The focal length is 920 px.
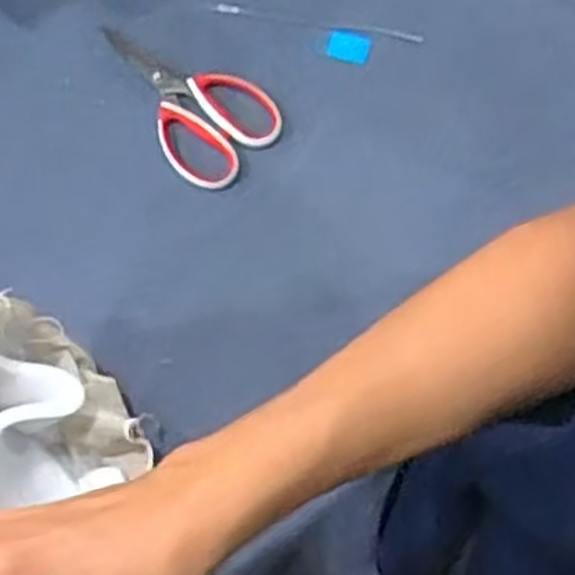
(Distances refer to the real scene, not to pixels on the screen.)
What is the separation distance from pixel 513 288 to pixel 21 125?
52.8 cm

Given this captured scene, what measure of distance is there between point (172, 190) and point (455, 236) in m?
0.244

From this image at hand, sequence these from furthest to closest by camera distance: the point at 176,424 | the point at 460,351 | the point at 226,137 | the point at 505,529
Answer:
the point at 226,137 → the point at 176,424 → the point at 460,351 → the point at 505,529

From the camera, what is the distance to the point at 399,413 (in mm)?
405

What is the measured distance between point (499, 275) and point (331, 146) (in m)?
0.389

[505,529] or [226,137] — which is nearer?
[505,529]

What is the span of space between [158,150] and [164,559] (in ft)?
1.667

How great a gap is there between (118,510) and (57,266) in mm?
441

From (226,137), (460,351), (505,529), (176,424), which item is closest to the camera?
(505,529)

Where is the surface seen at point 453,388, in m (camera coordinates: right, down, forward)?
(0.074, 0.045, 0.411)

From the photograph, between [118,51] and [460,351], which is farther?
[118,51]

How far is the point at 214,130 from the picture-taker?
2.611 feet

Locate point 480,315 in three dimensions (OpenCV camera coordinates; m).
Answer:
(0.087, 0.013, 0.418)

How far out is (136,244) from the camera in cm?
78.3

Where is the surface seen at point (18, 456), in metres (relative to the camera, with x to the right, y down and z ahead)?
(-0.179, 0.113, 0.612)

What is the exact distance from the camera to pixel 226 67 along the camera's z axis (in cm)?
82.3

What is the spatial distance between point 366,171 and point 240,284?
14.6 cm

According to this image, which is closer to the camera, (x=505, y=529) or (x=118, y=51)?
(x=505, y=529)

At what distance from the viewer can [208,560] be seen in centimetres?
36.6

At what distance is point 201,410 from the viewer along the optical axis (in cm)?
72.8

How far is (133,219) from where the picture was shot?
0.792 m

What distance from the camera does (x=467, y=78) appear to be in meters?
0.810

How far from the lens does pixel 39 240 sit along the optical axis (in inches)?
30.88
